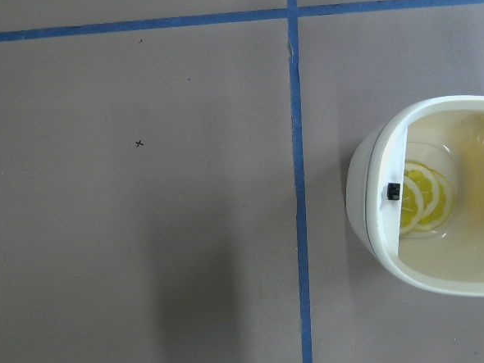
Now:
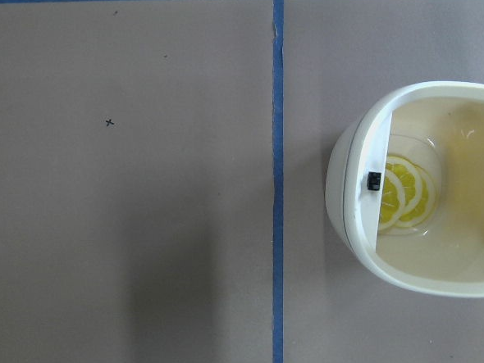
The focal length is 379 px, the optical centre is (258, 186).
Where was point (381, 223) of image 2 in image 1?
[402, 227]
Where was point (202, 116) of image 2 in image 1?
[225, 133]
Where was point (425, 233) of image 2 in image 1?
[444, 235]
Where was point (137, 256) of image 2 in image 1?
[170, 267]
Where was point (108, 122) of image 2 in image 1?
[138, 143]
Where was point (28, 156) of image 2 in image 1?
[65, 178]
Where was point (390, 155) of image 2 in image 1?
[406, 162]
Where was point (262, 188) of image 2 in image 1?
[285, 199]
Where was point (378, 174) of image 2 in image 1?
[397, 185]
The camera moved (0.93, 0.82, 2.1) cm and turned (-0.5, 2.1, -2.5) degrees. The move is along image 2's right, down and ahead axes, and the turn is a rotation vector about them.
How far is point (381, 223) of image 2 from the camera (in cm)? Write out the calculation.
In image 1: (402, 227)
Lens distortion: small
Corrected for the turn = (402, 227) rotated by (0.5, -2.1, 2.5) degrees = (384, 229)
Shift in y = 229 - 223 = 6 px, too small to triangulate
Depth ~ 36.4 cm
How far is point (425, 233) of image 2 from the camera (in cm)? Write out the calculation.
In image 1: (444, 235)
Lens distortion: small
Corrected for the turn = (444, 235) rotated by (0.5, -2.1, 2.5) degrees = (425, 238)
Shift in y = 238 - 233 = 5 px, too small to triangulate
Depth ~ 36.6 cm
